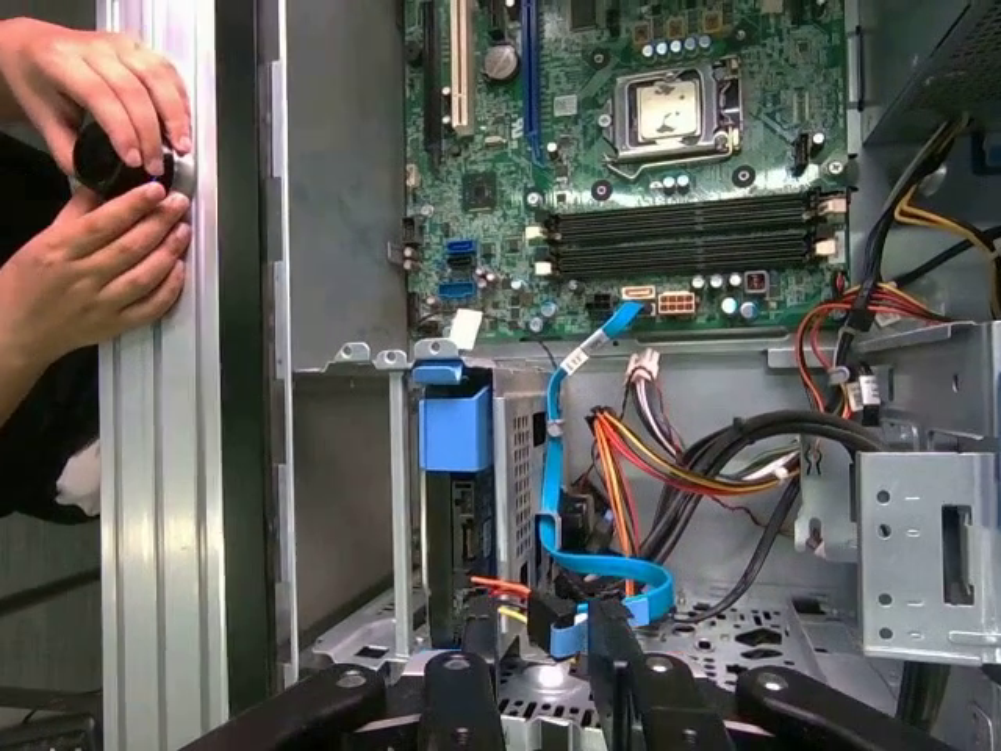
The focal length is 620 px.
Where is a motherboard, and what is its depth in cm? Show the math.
Pixel: (610, 152)
Opposite edges: (407, 171), (850, 171)
Size in pixels = 850 − 407 = 443 px
Real size ≈ 24.4 cm
Depth = focal length × real size / size in pixels = 620 × 24.4 / 443 = 34.1 cm
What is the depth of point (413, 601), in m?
0.238
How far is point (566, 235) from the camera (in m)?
0.348
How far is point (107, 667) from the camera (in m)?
0.475
